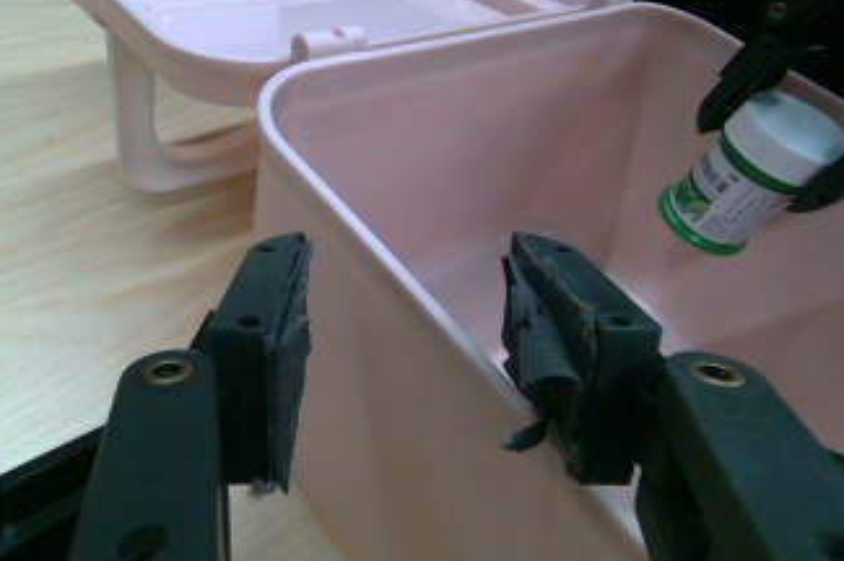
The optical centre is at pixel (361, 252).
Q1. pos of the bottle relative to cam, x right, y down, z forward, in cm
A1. (14.8, -3.9, 19.6)

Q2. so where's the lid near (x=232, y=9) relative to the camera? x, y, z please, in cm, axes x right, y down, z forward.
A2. (-5.9, -11.1, 25.5)

